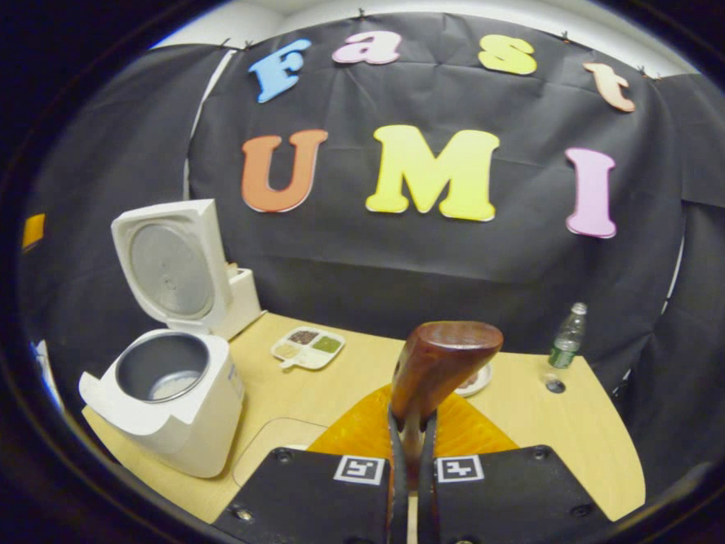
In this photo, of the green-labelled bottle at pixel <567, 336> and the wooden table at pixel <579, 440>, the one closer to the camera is the wooden table.
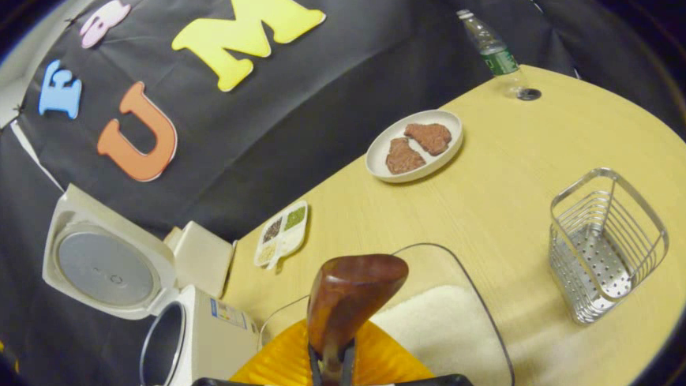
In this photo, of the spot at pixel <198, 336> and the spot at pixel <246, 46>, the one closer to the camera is the spot at pixel <198, 336>.
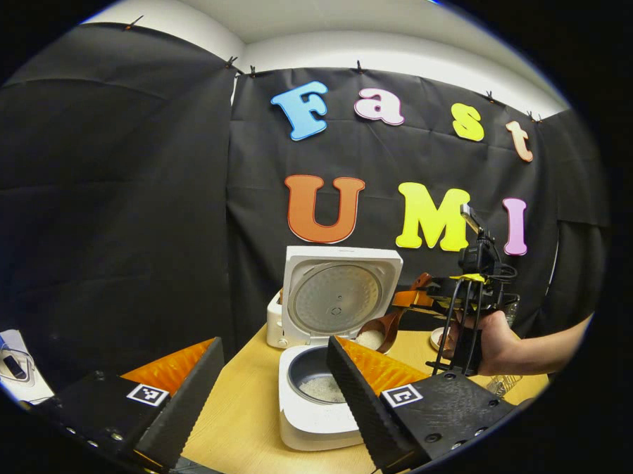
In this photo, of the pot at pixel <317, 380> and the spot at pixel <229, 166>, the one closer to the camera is the pot at pixel <317, 380>.
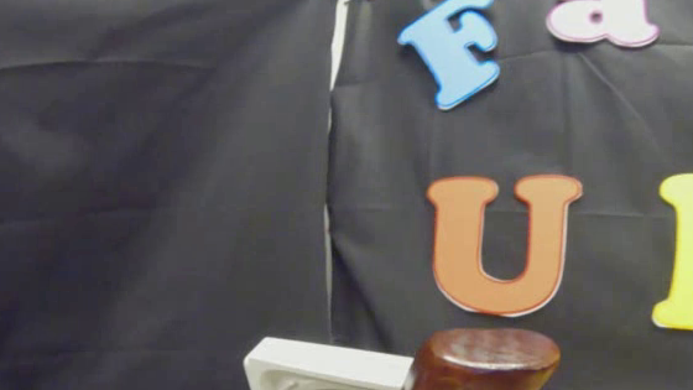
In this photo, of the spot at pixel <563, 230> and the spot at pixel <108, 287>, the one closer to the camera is the spot at pixel <563, 230>.
